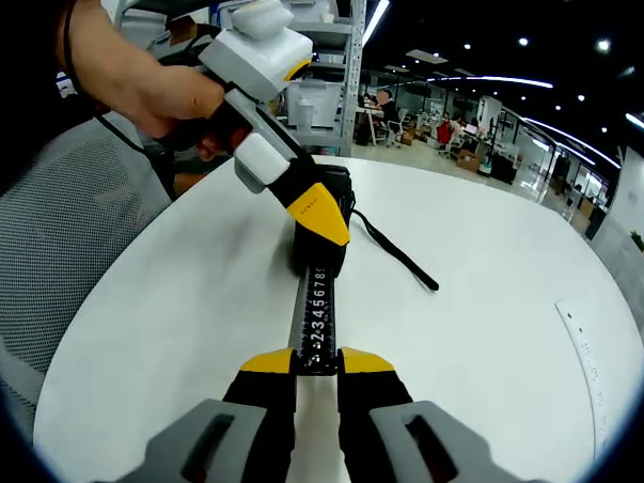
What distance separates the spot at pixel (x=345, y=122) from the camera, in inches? 36
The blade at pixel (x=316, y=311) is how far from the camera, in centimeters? 14
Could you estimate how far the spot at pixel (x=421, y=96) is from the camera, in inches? 192
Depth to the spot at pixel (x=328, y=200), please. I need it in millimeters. 160
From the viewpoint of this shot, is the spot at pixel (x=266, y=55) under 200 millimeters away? yes
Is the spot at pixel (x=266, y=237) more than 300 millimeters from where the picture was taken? no
